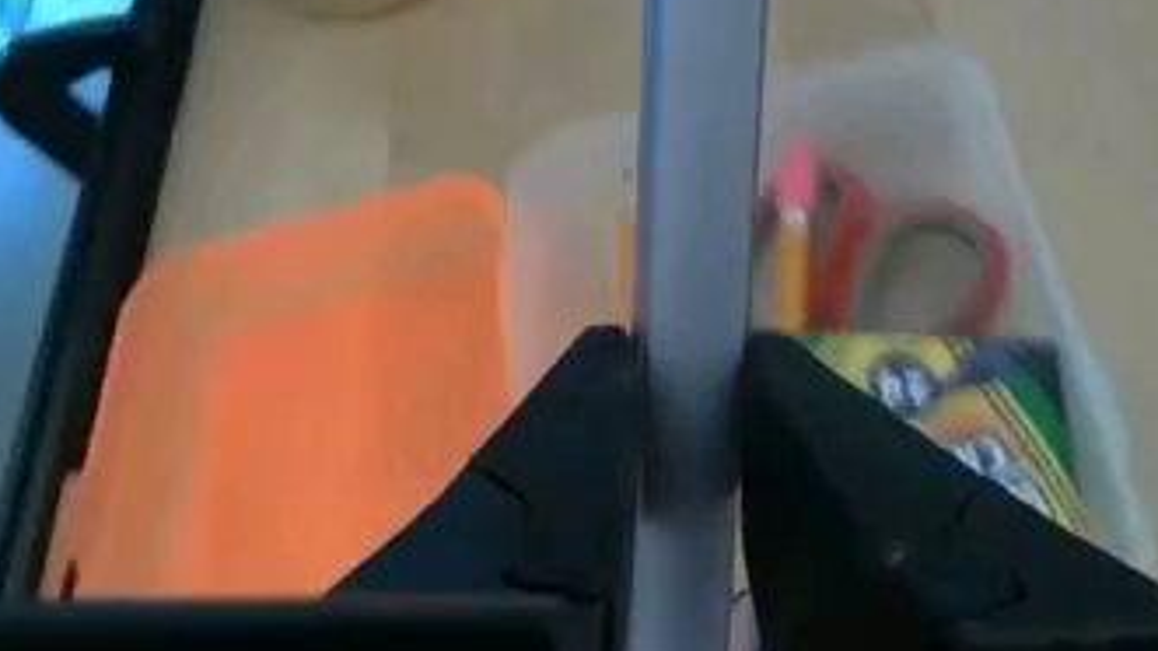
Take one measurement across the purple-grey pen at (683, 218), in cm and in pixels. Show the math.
Physical span: about 1.0 cm
Endpoints: (639, 217), (751, 221)
Apparent span = sqrt((751 - 639)^2 + (221 - 217)^2) = 112 px
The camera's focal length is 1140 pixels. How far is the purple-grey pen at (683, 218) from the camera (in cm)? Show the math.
Distance = focal length * physical span / apparent span = 1140 * 1.0 / 112 = 10.2 cm
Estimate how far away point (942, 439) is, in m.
0.24
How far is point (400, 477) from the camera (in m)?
0.32
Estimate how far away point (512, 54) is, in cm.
40.7
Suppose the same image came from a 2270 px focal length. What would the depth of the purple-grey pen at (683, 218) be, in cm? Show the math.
Distance = focal length * physical span / apparent span = 2270 * 1.0 / 112 = 20.3 cm
